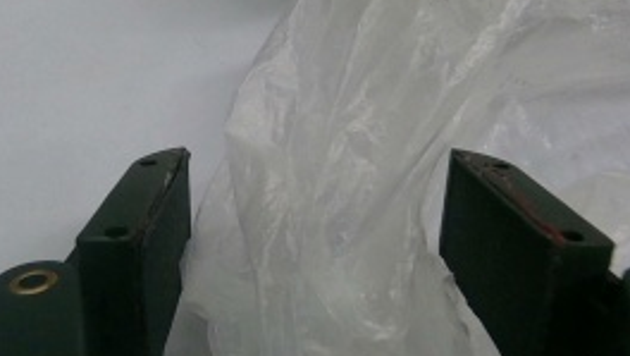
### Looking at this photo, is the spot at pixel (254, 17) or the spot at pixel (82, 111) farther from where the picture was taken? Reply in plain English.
As for the spot at pixel (254, 17) and the spot at pixel (82, 111), the farther away is the spot at pixel (254, 17).

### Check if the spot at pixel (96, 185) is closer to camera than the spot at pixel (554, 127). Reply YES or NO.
YES

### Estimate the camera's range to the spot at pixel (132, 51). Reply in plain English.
The spot at pixel (132, 51) sits 0.155 metres from the camera.

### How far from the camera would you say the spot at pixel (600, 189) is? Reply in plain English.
The spot at pixel (600, 189) sits 0.133 metres from the camera.

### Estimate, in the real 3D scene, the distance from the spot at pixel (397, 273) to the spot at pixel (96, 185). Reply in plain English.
Measured point to point, the spot at pixel (397, 273) and the spot at pixel (96, 185) are 0.076 metres apart.

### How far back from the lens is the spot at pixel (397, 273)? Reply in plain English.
From where the picture was taken, the spot at pixel (397, 273) is about 0.103 metres away.

